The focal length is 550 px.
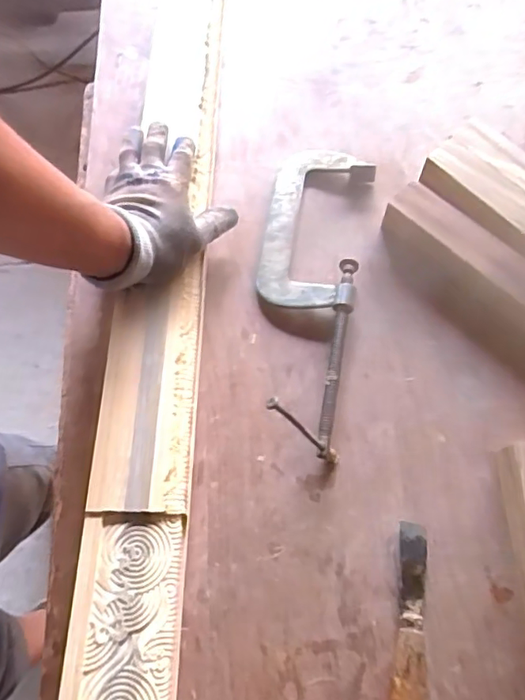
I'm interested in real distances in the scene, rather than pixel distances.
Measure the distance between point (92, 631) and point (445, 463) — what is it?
32.4 centimetres

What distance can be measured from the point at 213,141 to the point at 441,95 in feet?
0.954

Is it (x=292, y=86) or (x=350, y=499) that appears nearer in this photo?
(x=350, y=499)

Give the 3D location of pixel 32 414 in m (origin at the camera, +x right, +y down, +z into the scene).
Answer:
(-0.542, 0.150, 1.305)

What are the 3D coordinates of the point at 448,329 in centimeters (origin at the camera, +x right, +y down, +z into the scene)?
(19.0, -2.1, 55.5)

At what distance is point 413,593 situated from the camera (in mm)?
454

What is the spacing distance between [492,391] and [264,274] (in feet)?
0.833

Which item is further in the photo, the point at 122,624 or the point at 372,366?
the point at 372,366

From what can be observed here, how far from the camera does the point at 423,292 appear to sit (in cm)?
56.9

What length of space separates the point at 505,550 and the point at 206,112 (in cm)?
54.3

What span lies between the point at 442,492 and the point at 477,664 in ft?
0.437

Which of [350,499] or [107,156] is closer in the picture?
[350,499]

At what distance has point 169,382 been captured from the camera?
1.613 ft

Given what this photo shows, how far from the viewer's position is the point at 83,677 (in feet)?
1.345

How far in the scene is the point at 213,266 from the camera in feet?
1.915

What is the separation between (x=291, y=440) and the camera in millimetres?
510

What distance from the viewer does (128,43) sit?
68.4cm

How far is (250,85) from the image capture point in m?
0.717

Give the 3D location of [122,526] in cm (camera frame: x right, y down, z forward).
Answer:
(-11.3, 14.2, 44.9)

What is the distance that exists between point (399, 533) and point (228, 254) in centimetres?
32.4

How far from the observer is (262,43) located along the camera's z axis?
0.721 metres

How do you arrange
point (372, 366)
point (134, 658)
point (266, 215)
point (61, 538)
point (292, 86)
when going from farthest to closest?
1. point (292, 86)
2. point (266, 215)
3. point (372, 366)
4. point (61, 538)
5. point (134, 658)

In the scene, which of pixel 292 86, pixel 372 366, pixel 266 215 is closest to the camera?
pixel 372 366
